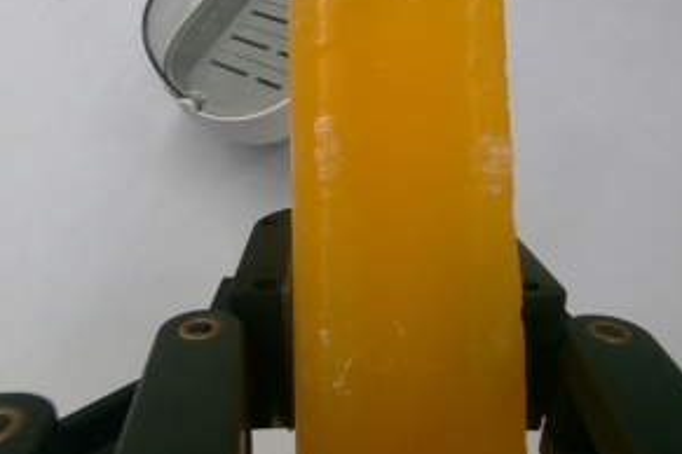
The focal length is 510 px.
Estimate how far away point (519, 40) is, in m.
0.264
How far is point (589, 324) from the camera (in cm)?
7.8
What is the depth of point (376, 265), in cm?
7.5
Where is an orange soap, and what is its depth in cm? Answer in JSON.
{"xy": [408, 345], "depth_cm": 7.4}
